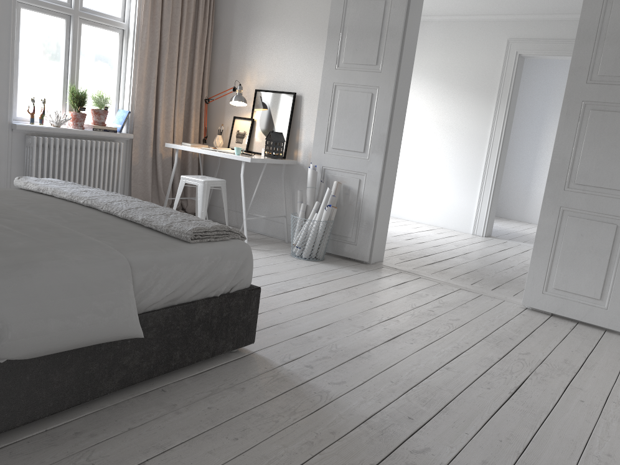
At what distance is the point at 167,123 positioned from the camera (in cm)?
539

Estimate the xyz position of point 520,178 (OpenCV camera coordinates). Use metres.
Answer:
(3.67, -0.93, 9.60)

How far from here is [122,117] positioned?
16.6 feet

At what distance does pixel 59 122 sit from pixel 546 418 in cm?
417

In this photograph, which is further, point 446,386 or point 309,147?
point 309,147

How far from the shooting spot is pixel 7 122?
428 cm

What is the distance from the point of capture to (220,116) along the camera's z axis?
18.7 feet

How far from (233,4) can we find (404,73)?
2.04 meters

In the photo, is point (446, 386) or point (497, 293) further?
point (497, 293)

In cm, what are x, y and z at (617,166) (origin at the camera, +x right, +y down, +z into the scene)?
(200, -43, 359)

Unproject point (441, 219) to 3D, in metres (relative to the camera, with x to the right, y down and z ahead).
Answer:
(1.80, -0.18, 7.58)

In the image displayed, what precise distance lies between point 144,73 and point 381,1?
2242 millimetres

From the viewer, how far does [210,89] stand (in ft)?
18.9

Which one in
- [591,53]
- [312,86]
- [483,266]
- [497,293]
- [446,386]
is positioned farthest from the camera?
[483,266]

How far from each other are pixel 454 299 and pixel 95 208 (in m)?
2.55

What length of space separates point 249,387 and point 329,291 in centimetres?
160

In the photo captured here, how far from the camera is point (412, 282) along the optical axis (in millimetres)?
4349

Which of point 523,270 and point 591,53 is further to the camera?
point 523,270

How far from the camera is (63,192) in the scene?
2.79 metres

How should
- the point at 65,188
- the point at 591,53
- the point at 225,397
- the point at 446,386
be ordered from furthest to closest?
the point at 591,53 → the point at 65,188 → the point at 446,386 → the point at 225,397

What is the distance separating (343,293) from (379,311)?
1.23 feet

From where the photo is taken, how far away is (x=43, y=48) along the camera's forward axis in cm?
453

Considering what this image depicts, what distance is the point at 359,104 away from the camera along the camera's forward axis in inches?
182
